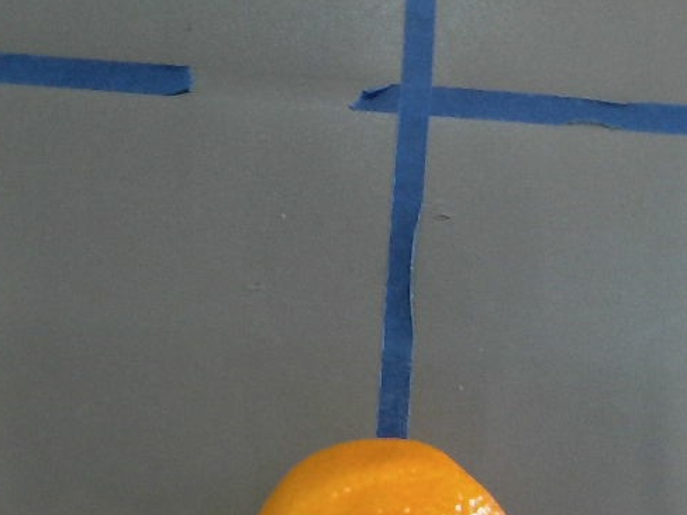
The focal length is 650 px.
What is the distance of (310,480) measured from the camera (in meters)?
0.159

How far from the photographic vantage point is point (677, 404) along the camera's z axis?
0.210 m

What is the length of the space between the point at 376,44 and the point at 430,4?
0.022 meters

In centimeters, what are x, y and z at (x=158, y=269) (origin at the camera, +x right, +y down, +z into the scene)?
(-5.8, 0.4, 20.3)

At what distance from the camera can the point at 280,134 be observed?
21.0 cm

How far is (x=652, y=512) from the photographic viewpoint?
0.673 feet

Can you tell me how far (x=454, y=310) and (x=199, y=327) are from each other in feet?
0.265

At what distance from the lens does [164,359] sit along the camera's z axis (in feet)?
0.657

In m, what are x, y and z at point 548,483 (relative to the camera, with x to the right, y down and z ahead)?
(0.064, 0.071, 0.204)

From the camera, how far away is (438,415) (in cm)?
20.4

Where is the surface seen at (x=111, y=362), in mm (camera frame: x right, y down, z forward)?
(-72, 33, 199)

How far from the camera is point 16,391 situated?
0.196 m

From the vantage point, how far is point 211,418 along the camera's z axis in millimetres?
199

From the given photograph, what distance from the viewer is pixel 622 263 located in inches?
8.39

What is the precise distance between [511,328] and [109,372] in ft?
0.417

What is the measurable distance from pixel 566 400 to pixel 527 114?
93mm

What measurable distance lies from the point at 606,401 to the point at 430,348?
0.058 meters

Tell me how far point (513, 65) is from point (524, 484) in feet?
0.442
